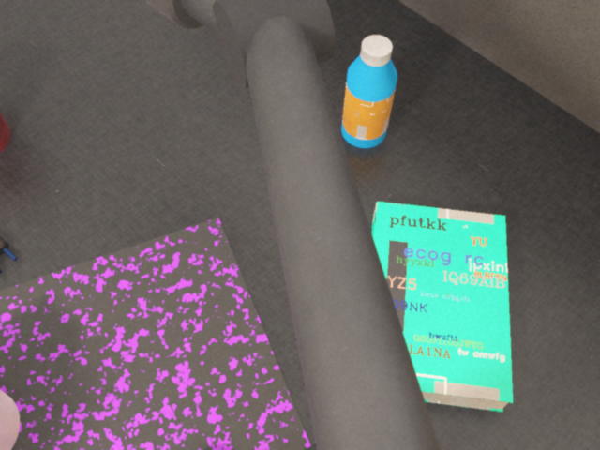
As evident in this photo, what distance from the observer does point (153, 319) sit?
2.058 feet

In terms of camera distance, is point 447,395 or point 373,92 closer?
point 447,395

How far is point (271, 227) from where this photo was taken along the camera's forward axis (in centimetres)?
68.3

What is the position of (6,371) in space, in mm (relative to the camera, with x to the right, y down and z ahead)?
(-272, 136, 599)

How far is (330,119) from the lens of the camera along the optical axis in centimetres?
35.5

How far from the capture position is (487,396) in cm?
56.4

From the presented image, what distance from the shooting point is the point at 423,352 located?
583 mm

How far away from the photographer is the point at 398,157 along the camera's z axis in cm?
73.1

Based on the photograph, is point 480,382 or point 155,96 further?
point 155,96

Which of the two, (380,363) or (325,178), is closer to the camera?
(380,363)

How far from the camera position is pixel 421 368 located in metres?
0.576

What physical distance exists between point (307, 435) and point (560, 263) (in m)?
0.313

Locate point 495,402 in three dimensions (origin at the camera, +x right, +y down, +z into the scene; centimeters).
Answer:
(17.3, 15.7, 57.4)

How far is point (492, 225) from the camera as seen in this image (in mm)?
652

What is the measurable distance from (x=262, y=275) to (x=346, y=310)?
39.5 centimetres

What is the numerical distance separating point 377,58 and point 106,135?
32.2 cm

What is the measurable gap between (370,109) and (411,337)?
0.794ft

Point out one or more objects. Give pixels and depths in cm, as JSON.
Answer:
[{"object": "bottle", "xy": [369, 94], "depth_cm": 66.0}]
